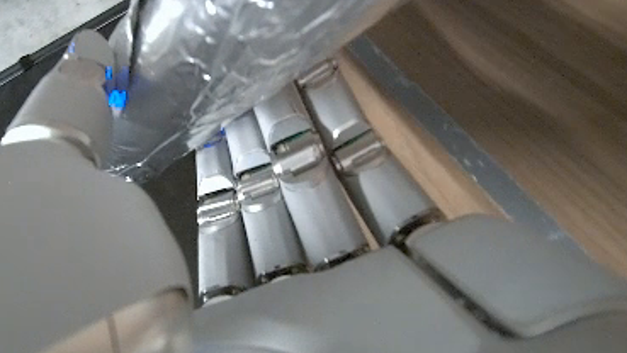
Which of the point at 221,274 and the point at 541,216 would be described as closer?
the point at 221,274

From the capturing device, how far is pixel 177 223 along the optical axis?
458mm

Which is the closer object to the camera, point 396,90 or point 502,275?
point 502,275

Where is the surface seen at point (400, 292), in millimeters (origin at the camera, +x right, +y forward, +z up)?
(14, 69, -18)

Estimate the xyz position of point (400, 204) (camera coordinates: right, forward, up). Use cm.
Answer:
(1.8, 9.4, -0.6)

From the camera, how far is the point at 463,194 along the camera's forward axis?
0.219 metres

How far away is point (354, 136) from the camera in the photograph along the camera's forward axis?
0.108 metres

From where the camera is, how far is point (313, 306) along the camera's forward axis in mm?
67

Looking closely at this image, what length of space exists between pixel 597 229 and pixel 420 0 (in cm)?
10.7

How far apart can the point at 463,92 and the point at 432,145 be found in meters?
0.039

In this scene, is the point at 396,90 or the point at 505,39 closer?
the point at 505,39

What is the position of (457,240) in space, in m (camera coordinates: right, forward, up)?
(0.025, 0.078, -0.011)

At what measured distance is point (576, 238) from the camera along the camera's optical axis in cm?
17.3

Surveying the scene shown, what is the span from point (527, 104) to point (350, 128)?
0.088m

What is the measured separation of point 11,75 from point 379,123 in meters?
0.745

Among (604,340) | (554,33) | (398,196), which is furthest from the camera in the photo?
(554,33)

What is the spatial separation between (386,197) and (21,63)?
32.72 inches

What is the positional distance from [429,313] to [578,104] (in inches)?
4.51

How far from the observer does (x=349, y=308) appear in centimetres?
6.7

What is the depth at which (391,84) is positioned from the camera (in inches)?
9.10

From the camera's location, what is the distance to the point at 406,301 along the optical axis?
68 mm

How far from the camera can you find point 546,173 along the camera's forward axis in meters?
0.172

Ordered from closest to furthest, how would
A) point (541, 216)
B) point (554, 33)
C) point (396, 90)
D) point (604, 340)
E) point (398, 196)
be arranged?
point (604, 340) < point (398, 196) < point (554, 33) < point (541, 216) < point (396, 90)
